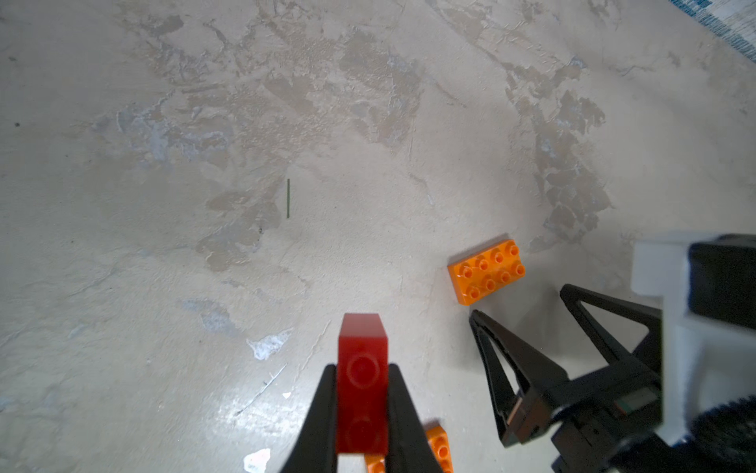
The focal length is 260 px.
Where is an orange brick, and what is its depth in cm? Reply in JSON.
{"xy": [492, 268], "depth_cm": 22.4}
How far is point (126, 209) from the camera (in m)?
0.168
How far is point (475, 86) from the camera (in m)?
0.243
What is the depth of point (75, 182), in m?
0.163
